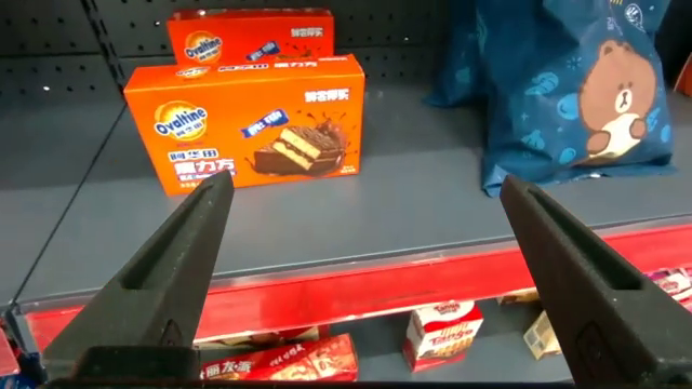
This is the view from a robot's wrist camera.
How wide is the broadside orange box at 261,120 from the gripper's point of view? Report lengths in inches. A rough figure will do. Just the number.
4

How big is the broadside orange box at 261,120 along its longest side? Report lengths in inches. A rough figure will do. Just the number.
7

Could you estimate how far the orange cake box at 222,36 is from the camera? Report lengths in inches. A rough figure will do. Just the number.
15

